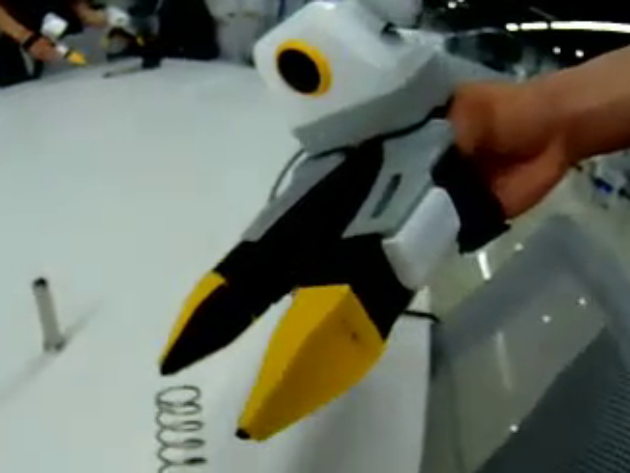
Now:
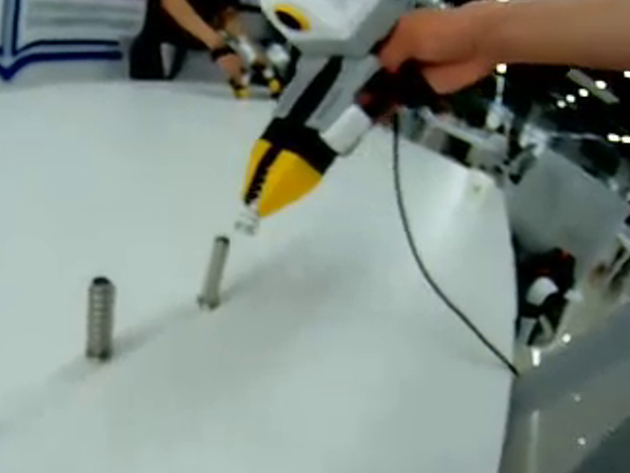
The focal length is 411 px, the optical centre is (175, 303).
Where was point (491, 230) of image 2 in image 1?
hidden
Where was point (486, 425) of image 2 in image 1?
[402, 398]
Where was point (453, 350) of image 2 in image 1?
hidden
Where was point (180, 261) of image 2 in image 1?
[28, 300]
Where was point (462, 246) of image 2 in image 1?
hidden
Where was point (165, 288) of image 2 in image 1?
[12, 339]
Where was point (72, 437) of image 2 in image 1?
out of view
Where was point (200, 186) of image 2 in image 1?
[52, 199]
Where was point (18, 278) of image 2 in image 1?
out of view
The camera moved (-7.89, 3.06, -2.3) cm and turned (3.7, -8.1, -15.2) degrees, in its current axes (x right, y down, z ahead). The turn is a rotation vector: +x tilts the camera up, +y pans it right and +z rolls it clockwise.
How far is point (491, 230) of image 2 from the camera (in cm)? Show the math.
In image 1: hidden, so can't triangulate
Depth ≈ 66.8 cm
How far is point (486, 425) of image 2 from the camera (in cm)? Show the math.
In image 1: (402, 398)
Lens distortion: too large to triangulate
Depth ≈ 25.1 cm
